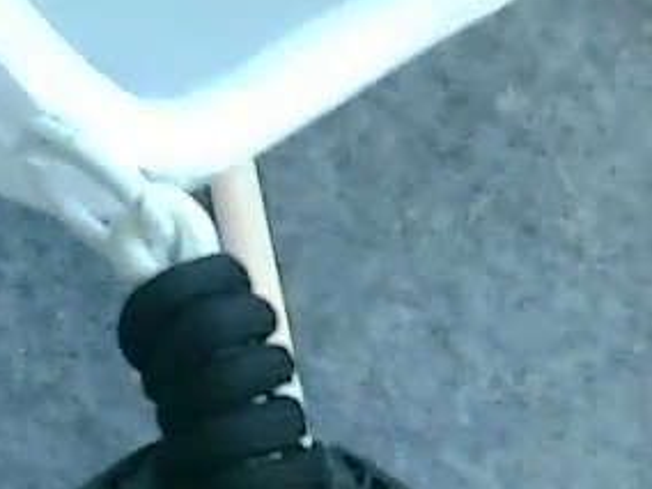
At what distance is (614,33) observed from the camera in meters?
0.289

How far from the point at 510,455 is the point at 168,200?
0.521 feet

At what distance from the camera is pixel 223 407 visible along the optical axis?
11.6 cm

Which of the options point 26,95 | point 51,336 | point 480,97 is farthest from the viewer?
point 480,97

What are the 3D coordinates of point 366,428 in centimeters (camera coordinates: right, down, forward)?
(1.0, 4.4, 24.7)

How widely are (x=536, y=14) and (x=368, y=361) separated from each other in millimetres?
108

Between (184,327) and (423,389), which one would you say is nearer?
(184,327)

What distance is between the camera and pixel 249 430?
0.115 metres

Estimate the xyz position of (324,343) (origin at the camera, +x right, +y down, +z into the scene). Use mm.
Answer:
(0, 24, 250)

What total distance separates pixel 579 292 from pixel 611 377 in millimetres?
23

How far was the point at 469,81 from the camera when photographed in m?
0.276

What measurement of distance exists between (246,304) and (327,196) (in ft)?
0.468

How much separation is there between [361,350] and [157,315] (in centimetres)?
13.9

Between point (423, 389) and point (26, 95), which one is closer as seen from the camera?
point (26, 95)

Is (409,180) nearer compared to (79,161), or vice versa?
(79,161)

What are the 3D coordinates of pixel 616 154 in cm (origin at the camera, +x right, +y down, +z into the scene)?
(7.8, -2.4, 27.9)

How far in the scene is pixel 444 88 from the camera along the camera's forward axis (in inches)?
10.77

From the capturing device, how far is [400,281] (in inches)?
10.15

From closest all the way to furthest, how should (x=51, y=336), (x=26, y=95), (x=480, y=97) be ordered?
(x=26, y=95) < (x=51, y=336) < (x=480, y=97)

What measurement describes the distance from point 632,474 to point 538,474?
0.082 ft

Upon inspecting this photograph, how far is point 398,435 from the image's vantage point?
248mm

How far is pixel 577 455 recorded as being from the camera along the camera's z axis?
0.256 metres

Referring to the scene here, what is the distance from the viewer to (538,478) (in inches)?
9.95
